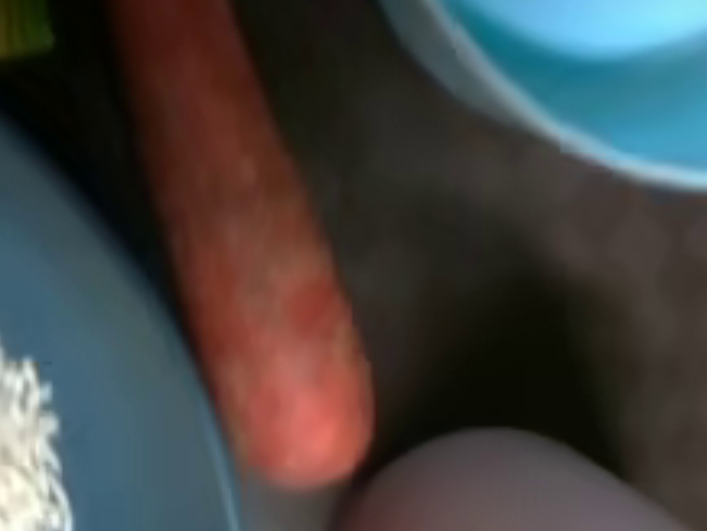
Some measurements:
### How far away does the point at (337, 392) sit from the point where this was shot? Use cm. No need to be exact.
In this image, the depth of the point at (337, 392) is roughly 18 cm.

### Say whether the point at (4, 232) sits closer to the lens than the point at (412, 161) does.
yes

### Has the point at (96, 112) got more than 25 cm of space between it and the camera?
no

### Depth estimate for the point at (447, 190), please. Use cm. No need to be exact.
Along the camera's viewing axis, the point at (447, 190) is 22 cm out.

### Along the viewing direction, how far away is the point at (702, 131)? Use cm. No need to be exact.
The camera sees the point at (702, 131) at a depth of 19 cm.

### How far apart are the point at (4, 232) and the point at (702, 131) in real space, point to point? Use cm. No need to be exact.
The point at (4, 232) and the point at (702, 131) are 12 cm apart.

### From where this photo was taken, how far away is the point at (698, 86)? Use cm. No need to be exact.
The image puts the point at (698, 86) at a depth of 20 cm.

